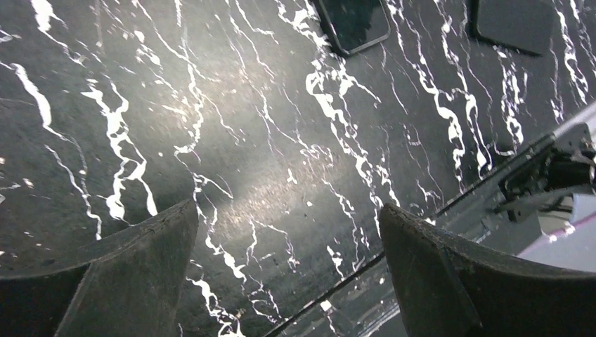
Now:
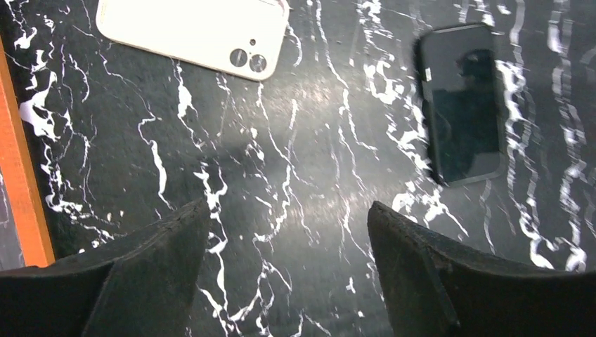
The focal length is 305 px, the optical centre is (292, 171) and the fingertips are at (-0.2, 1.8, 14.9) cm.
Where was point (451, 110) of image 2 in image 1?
out of view
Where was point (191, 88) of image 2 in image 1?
out of view
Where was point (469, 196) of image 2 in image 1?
[371, 65]
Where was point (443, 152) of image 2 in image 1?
[335, 23]
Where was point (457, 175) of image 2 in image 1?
[355, 42]
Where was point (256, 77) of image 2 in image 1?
out of view
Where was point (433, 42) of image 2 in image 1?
out of view
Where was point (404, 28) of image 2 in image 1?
out of view
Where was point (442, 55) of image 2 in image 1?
out of view
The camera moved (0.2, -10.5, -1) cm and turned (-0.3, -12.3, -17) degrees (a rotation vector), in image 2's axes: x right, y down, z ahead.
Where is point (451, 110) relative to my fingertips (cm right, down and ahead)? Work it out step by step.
Match in image 1: out of view, so can't triangulate
Estimated depth ≈ 29.1 cm
Right of the camera ≈ 15.3 cm
Down from the camera ≈ -5.9 cm
From the fingertips = (right, down, depth) − fingertips = (15.3, -5.9, 29.1) − (-0.2, 1.8, 14.9) = (15.5, -7.7, 14.2) cm
If I closed now, would that point be between the fingertips? no
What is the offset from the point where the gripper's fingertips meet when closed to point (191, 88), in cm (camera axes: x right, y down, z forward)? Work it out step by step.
Match in image 1: out of view, so can't triangulate
Estimated depth ≈ 27.2 cm
Right of the camera = (x − centre x) × depth / focal length = (191 − 292) × 27.2 / 305 = -9.0 cm
Down from the camera = (y − centre y) × depth / focal length = (88 − 171) × 27.2 / 305 = -7.4 cm
From the fingertips = (right, down, depth) − fingertips = (-9.0, -7.4, 27.2) − (-0.2, 1.8, 14.9) = (-8.8, -9.2, 12.3) cm
If I closed now, would that point be between the fingertips? no
